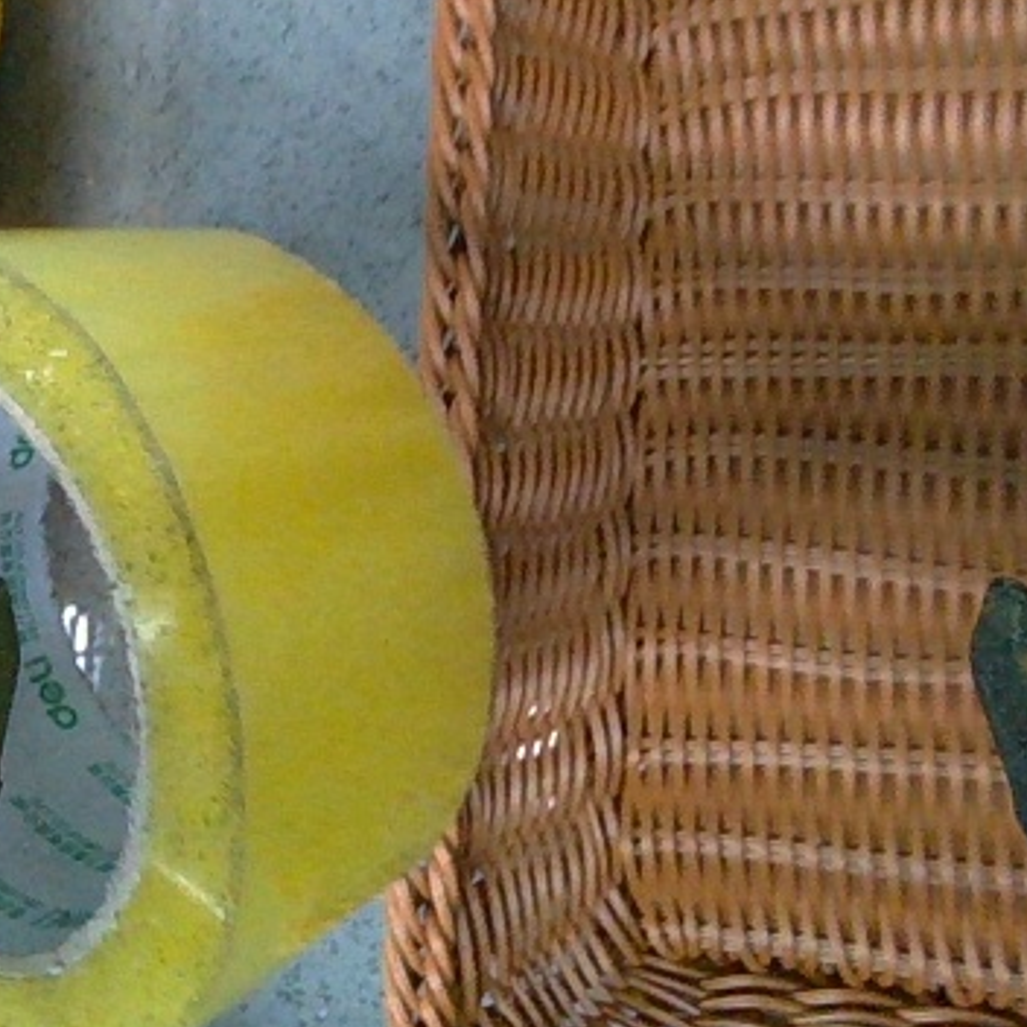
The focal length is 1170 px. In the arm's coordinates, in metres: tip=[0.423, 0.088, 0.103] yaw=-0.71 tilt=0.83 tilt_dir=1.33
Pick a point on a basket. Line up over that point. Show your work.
Basket: pixel (870, 220)
Spot straight below the gripper: (762, 590)
Error right in the image ≈ 0.028 m
Error up in the image ≈ 0.084 m
Image right, in the arm's axes = (cos(yaw), sin(yaw)) = (cos(-0.71), sin(-0.71)) = (0.758, -0.652)
Image up, in the arm's axes = (-sin(yaw), cos(yaw)) = (0.652, 0.758)
Move = error right × image right + error up × image up = 0.028 × (0.758, -0.652) + 0.084 × (0.652, 0.758) = (0.076, 0.045) m
Goal = tip + move = (0.423, 0.088) + (0.076, 0.045) = (0.499, 0.133) m
Distance to move = √(0.076² + 0.045²) = 0.088 m
Lined up before moving (within 0.02 m)? 0.088 ≥ 0.02, so no
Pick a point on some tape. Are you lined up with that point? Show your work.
Tape: pixel (161, 430)
Spot straight below the gripper: (762, 590)
Error right in the image ≈ -0.038 m
Error up in the image ≈ 0.018 m
Image right, in the arm's axes = (cos(yaw), sin(yaw)) = (cos(-0.71), sin(-0.71)) = (0.758, -0.652)
Image up, in the arm's axes = (-sin(yaw), cos(yaw)) = (0.652, 0.758)
Move = error right × image right + error up × image up = -0.038 × (0.758, -0.652) + 0.018 × (0.652, 0.758) = (-0.017, 0.038) m
Goal = tip + move = (0.423, 0.088) + (-0.017, 0.038) = (0.406, 0.126) m
Distance to move = √((-0.017)² + 0.038²) = 0.042 m
Lined up (within 0.02 m)? 0.042 ≥ 0.02, so no
